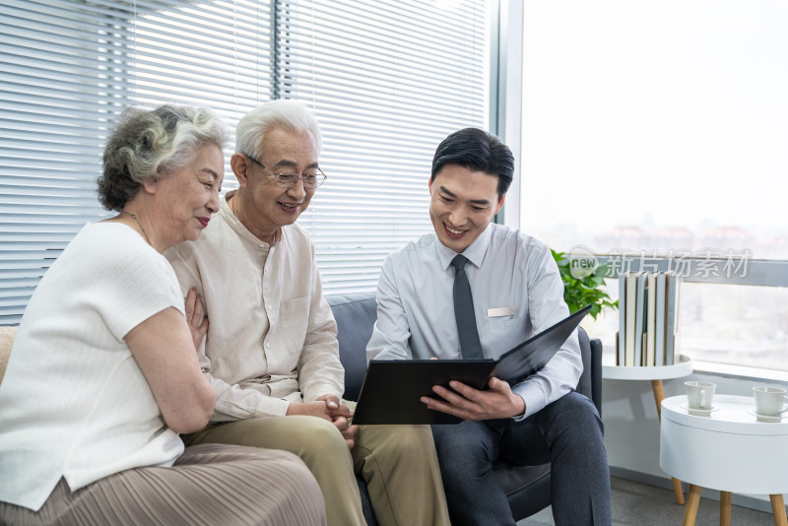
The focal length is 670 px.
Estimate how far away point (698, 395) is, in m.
2.25
